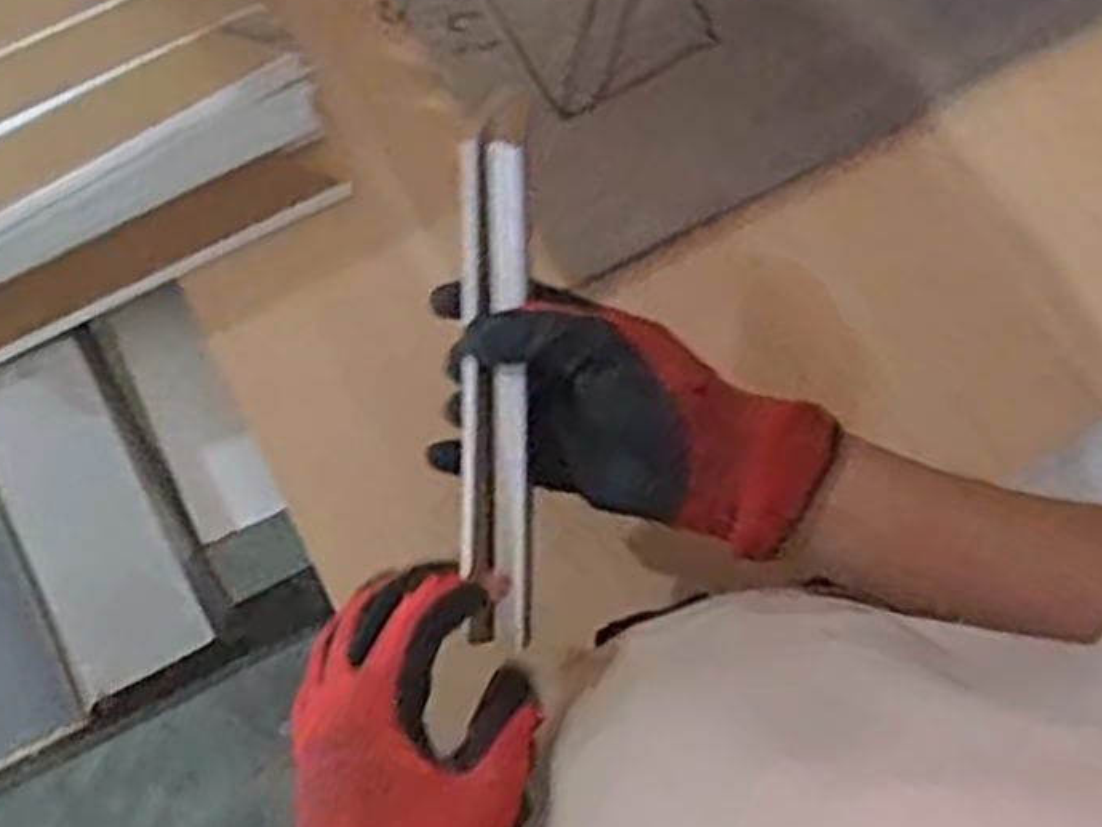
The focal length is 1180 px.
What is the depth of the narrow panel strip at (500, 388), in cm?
51.1
